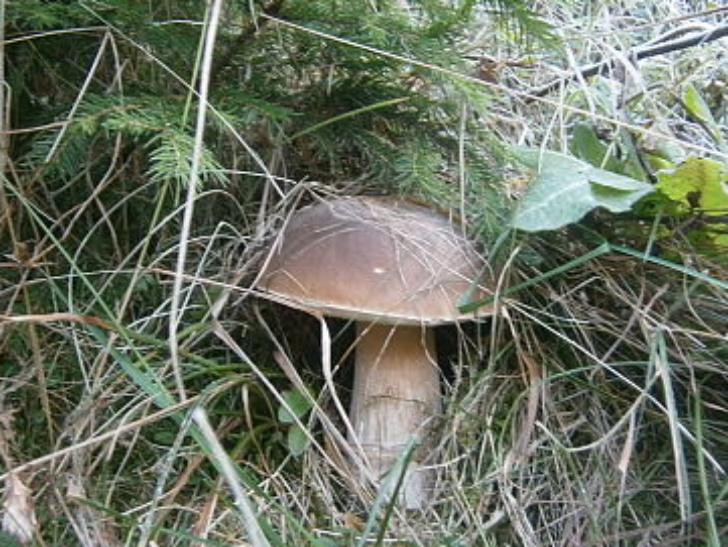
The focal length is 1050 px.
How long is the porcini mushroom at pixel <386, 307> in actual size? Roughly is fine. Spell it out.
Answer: fifteen centimetres
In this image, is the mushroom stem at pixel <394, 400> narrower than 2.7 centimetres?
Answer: no
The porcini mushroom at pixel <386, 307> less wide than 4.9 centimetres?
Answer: no
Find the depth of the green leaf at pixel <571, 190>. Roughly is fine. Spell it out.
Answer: forty-eight centimetres
